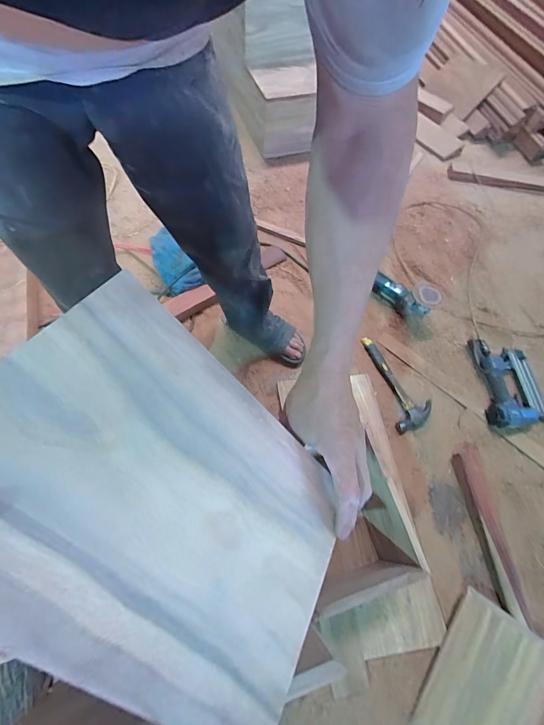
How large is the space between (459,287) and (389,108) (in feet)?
3.426

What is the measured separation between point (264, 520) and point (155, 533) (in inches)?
3.64

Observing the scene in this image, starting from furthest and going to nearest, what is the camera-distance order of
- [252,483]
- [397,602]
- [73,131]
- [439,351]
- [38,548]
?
[439,351], [397,602], [73,131], [252,483], [38,548]

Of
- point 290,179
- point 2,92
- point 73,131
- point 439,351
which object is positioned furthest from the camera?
point 290,179

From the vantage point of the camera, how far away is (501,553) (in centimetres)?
79.3

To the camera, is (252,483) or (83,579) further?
(252,483)

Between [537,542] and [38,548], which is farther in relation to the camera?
[537,542]

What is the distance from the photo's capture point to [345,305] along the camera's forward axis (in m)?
0.325

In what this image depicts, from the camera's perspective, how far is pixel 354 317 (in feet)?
1.071

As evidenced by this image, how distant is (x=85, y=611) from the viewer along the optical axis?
0.191 m

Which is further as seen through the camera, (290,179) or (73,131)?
(290,179)

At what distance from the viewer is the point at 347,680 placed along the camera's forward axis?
67.1cm

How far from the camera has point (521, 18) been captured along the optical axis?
150.5 centimetres

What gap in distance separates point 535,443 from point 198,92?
3.477ft

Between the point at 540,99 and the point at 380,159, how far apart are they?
5.485 ft

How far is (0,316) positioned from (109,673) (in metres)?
1.051

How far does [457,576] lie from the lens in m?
0.772

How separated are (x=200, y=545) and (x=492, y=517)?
33.37 inches

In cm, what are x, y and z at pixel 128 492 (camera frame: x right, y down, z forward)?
(-9.3, 8.4, 22.0)

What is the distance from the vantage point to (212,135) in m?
0.496

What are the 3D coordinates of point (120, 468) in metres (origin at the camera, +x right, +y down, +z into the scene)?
(-0.098, 0.068, 0.221)

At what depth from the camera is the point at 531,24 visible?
58.42 inches

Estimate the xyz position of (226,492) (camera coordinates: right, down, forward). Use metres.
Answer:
(-0.035, 0.100, 0.265)
